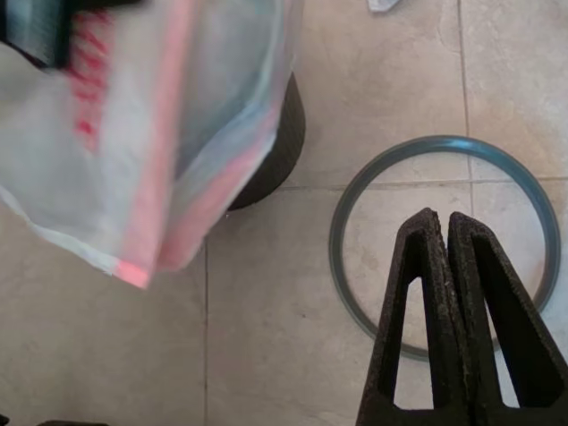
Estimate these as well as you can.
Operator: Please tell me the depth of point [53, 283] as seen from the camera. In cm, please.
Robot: 70.3 cm
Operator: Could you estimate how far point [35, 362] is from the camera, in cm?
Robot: 68.9 cm
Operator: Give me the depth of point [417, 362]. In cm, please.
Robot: 60.3 cm
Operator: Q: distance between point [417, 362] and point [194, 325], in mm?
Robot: 249 mm
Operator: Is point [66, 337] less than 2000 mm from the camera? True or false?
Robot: true
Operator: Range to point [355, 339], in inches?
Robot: 24.5 in
